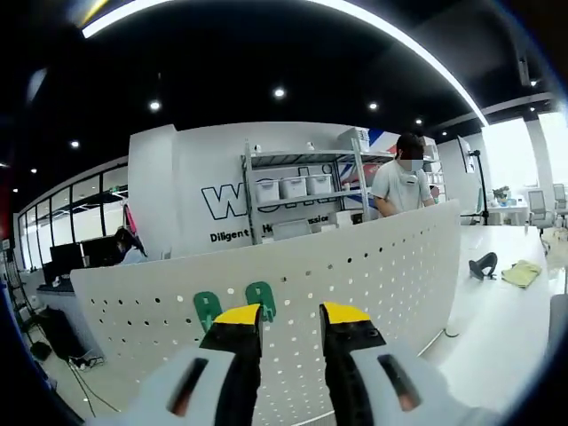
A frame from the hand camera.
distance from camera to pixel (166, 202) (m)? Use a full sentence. The camera sees pixel (166, 202) at a depth of 1.992 m.
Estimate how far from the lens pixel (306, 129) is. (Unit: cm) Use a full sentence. From the viewpoint of this photo, pixel (306, 129) is 288.3 cm away.
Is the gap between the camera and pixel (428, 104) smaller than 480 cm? yep
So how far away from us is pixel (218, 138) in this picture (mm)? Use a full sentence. The range from the camera to pixel (218, 138) is 2446 mm.
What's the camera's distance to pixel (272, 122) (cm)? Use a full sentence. From where the picture was taken, pixel (272, 122) is about 271.2 cm away.
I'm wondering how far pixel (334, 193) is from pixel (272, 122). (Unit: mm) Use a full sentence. Going straight from pixel (272, 122) to pixel (334, 193) covers 1508 mm.
